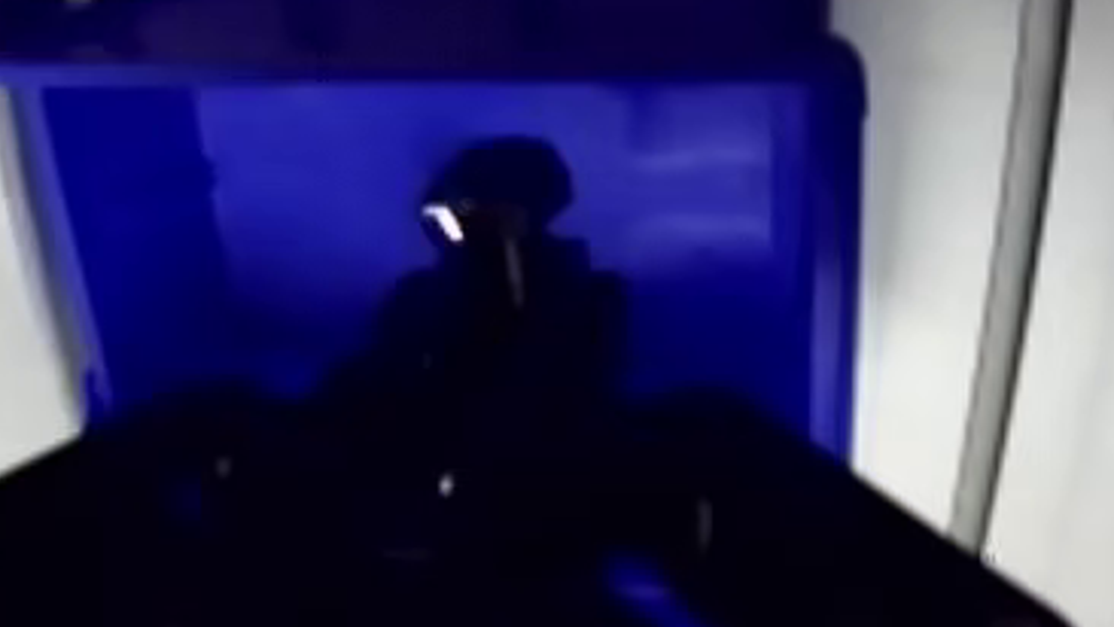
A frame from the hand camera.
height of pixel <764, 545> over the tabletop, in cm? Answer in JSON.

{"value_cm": 12.8}

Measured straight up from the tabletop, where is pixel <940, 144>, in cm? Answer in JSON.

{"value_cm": 0.0}

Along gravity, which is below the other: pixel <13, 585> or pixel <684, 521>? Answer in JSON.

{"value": "pixel <684, 521>"}

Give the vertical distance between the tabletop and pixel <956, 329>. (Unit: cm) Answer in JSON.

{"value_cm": 0.0}

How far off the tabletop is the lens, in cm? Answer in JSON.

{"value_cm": 21.6}

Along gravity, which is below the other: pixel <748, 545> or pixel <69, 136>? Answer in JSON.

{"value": "pixel <69, 136>"}

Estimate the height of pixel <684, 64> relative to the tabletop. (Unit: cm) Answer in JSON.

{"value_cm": 6.9}

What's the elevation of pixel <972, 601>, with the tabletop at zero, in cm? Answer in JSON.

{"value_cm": 13.9}

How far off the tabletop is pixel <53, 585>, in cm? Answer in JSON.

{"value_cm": 14.6}

